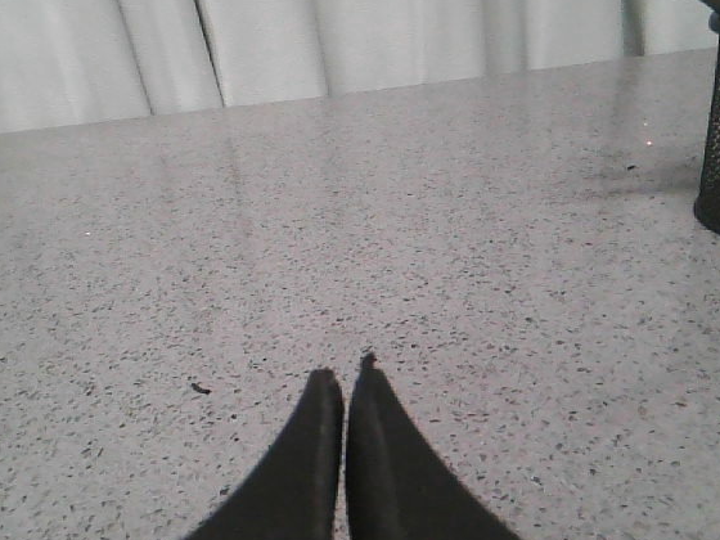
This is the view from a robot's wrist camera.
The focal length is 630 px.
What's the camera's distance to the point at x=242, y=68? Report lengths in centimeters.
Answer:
Approximately 59.2 cm.
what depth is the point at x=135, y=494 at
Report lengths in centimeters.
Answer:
Approximately 20.6 cm.
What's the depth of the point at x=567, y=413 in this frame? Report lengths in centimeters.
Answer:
Approximately 21.7 cm.
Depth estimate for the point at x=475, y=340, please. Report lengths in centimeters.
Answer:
Approximately 25.6 cm.
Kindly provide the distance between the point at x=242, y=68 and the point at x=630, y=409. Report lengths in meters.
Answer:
Approximately 0.488 m.
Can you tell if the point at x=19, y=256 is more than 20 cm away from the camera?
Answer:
Yes.
